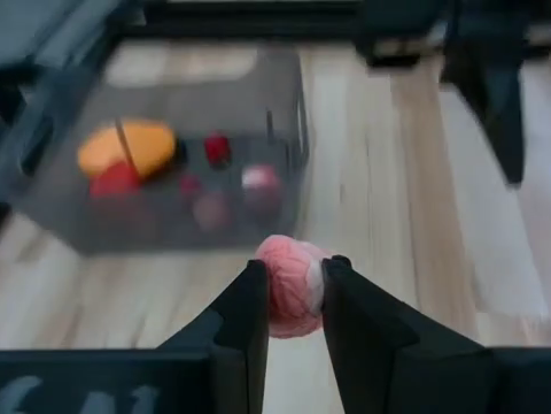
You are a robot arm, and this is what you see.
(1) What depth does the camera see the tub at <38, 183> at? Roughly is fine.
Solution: 22 cm
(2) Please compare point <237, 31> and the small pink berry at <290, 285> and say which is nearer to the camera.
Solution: the small pink berry at <290, 285>
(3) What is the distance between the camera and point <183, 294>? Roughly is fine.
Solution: 25 cm
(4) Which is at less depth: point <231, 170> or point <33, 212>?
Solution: point <33, 212>
